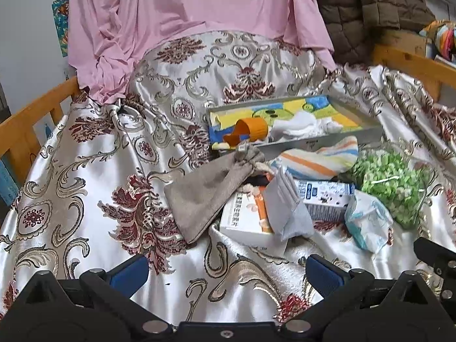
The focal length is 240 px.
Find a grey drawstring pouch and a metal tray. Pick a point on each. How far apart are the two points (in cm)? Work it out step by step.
Grey drawstring pouch: at (206, 188), depth ≈ 30.5 cm
Metal tray: at (332, 136), depth ≈ 41.3 cm
Gap in the image plane ≈ 24.3 cm
Depth gap = 41.3 − 30.5 = 10.8 cm
Distance = √(gap in the image plane² + depth gap²) = √(24.3² + 10.8²) = 26.6 cm
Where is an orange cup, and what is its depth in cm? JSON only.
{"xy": [252, 130], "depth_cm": 39.3}
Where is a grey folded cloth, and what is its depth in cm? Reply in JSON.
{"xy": [284, 201], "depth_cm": 26.4}
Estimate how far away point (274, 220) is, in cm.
25.3
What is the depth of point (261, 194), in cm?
30.6
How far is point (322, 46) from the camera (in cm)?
71.7
